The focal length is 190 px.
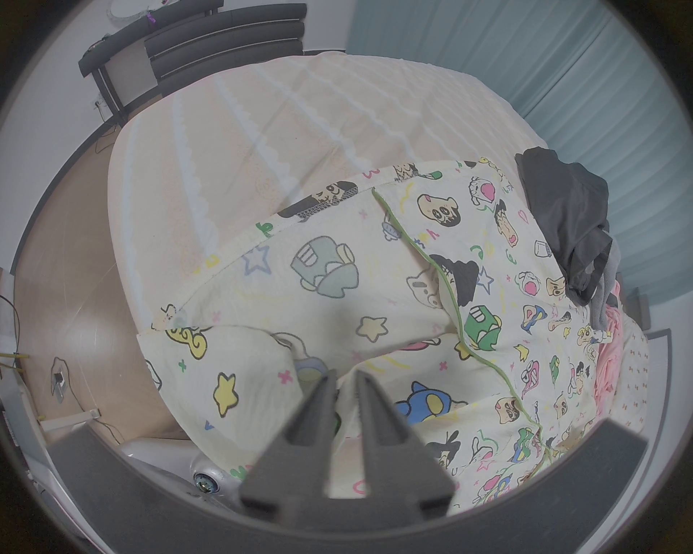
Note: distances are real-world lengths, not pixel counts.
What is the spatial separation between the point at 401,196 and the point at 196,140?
229mm

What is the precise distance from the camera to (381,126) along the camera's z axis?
0.197 m

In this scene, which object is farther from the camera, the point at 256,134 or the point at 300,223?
the point at 256,134

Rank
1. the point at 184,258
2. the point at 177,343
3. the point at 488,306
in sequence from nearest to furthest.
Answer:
the point at 177,343
the point at 184,258
the point at 488,306

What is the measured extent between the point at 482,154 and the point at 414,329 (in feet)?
1.078

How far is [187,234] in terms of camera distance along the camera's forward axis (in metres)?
0.118

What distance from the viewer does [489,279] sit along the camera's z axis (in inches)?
6.07

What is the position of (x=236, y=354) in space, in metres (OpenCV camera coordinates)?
(-0.062, 0.045, 0.093)

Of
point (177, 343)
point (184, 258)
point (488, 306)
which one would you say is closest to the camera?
point (177, 343)

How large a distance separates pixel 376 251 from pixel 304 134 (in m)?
0.152

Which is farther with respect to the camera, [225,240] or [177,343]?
[225,240]

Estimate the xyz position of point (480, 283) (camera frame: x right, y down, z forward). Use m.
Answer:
(0.124, 0.006, 0.150)

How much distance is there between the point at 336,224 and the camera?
0.456ft

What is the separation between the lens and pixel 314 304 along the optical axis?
0.374 feet

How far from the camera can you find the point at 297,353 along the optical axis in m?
0.108

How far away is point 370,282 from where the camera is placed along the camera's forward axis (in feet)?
0.423

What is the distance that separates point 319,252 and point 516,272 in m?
0.217

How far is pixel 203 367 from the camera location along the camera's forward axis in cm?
8.7

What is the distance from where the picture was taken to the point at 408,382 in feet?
0.356

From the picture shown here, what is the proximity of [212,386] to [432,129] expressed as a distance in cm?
37.9

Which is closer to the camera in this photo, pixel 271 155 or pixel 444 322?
pixel 444 322

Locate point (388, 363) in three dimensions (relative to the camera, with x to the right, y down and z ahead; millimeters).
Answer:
(27, 55, 111)

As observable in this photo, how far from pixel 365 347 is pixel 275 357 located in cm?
5.5
